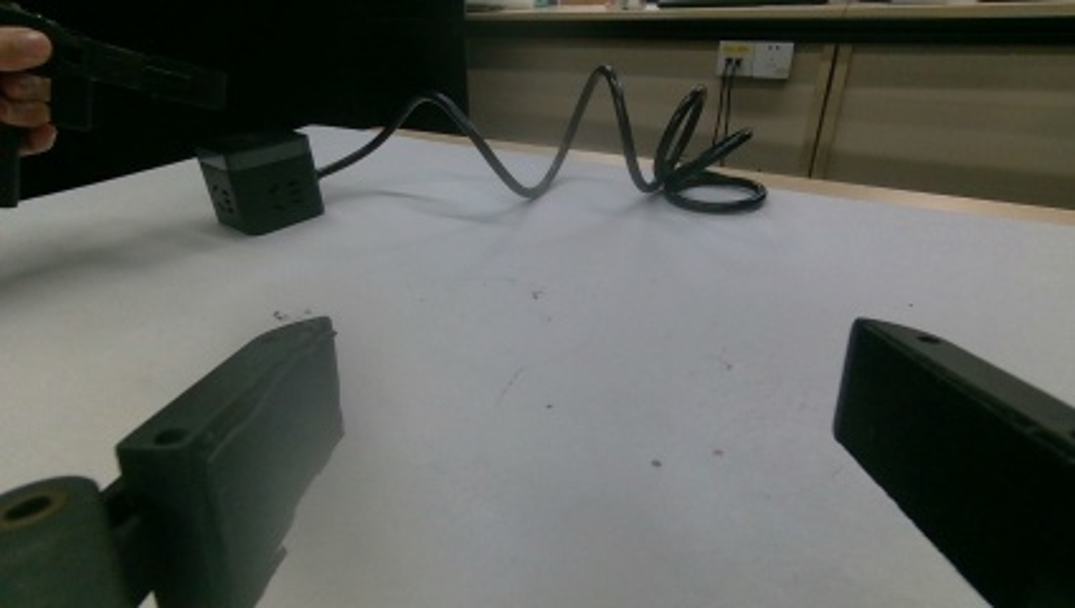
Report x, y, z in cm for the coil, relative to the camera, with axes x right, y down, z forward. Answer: (13.1, -9.6, 41.5)
